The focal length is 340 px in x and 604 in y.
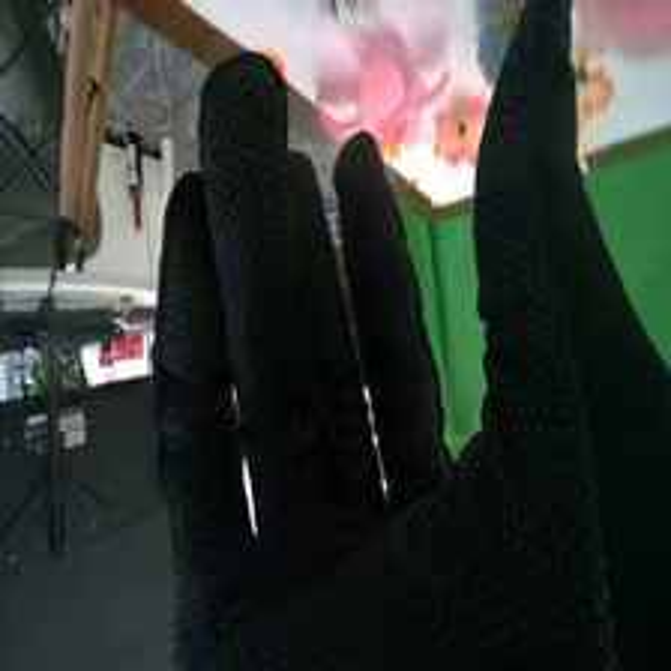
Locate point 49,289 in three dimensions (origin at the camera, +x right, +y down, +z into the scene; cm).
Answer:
(-40.0, -3.4, 46.4)

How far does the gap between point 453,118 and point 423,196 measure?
0.159 m

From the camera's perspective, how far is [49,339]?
20.42 inches

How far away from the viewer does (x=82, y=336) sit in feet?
1.862

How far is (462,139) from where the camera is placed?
0.250m

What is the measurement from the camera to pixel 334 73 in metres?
0.204

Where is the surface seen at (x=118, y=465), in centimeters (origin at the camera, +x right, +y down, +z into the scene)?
(-39.9, 13.5, 60.7)

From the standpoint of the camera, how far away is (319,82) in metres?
0.208

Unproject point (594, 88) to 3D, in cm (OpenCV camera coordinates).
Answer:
(17.0, -9.1, 22.2)

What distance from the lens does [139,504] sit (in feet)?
2.047

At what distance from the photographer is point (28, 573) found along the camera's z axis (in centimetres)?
49.5

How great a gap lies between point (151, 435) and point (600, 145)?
0.739m

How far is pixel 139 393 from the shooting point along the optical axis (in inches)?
25.64

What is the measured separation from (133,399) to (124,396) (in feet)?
0.050

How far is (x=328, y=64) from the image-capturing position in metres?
0.197
